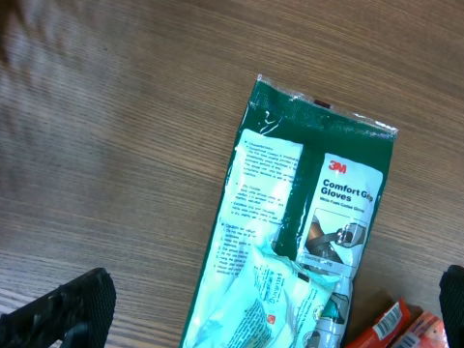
Q: For the fingertips to meet the red packet seen at x=388, y=322, what sideways, vertical and forward/back shift is required?
A) 9.1 cm right; 15.2 cm up; 10.8 cm forward
B) 9.1 cm left; 15.2 cm up; 10.8 cm forward
C) 9.1 cm left; 15.2 cm down; 10.8 cm forward
D) 9.1 cm right; 15.2 cm down; 10.8 cm forward
A: D
